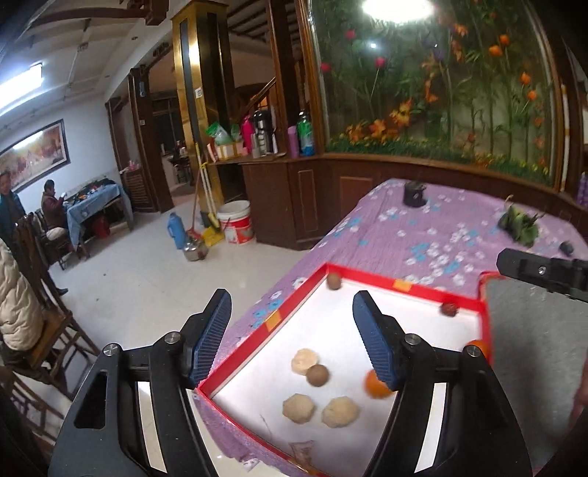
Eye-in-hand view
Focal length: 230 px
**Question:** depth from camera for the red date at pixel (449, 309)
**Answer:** 24.1 cm

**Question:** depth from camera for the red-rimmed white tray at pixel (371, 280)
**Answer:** 31.7 cm

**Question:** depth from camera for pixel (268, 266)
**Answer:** 171.7 cm

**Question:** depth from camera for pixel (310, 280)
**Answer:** 31.9 cm

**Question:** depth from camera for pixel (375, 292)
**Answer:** 30.8 cm

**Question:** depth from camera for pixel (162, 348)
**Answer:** 6.4 cm

